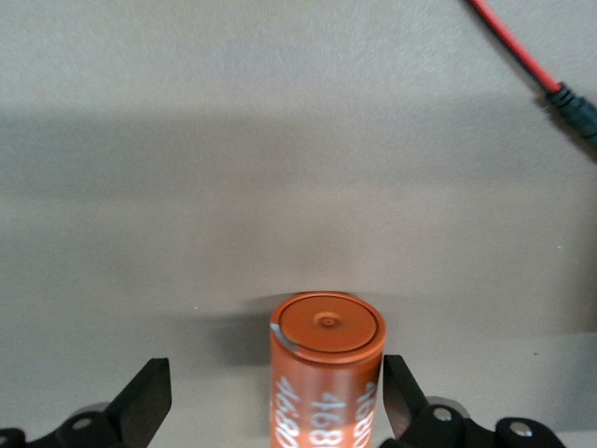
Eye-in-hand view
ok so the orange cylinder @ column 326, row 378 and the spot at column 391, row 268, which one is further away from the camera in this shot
spot at column 391, row 268
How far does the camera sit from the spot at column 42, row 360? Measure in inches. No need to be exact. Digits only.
7
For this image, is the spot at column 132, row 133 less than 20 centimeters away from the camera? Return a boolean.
True
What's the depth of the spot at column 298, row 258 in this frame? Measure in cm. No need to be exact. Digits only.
16
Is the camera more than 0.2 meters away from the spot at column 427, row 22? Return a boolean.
False
